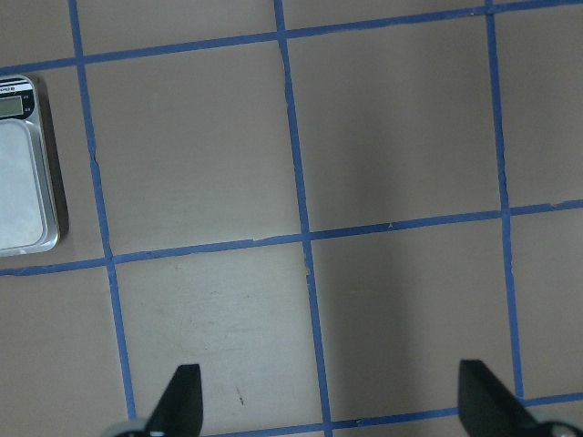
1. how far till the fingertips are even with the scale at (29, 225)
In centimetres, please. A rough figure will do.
32 cm
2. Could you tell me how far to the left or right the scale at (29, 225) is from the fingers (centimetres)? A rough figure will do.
left by 31 cm
